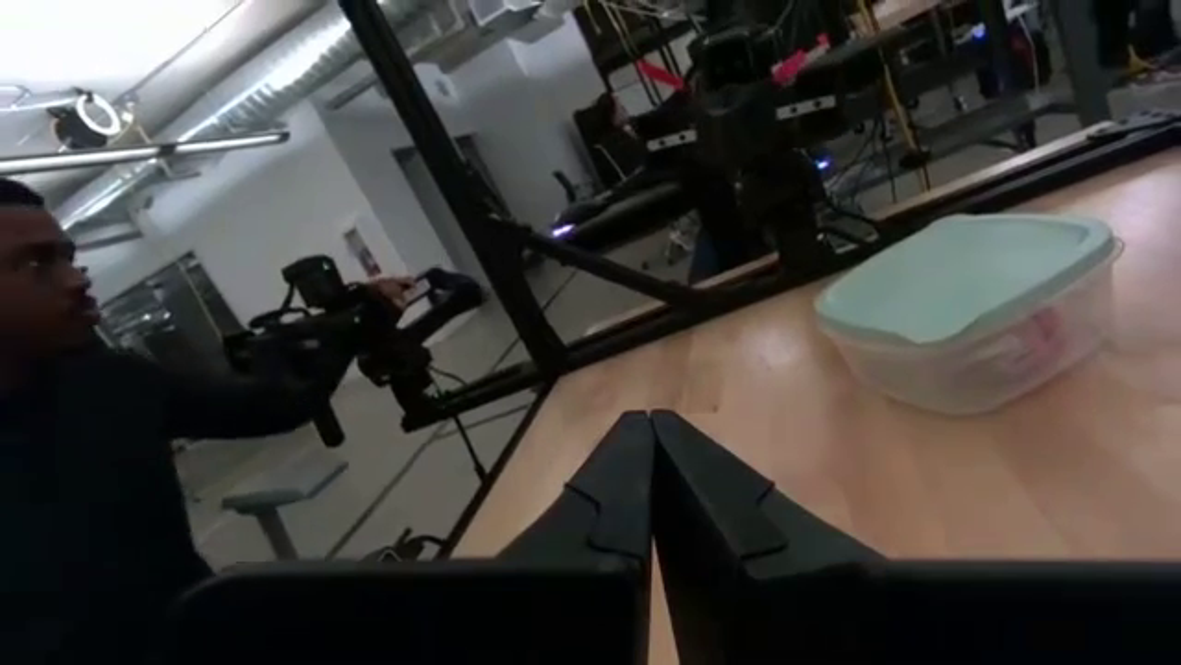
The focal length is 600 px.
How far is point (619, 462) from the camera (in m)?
0.082
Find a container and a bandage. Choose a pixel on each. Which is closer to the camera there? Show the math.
Container: at (960, 278), depth: about 40.7 cm
Bandage: at (1039, 346), depth: about 35.8 cm
Compare the depths: 35.8 < 40.7
Answer: bandage
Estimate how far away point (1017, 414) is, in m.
0.355
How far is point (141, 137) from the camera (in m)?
3.725
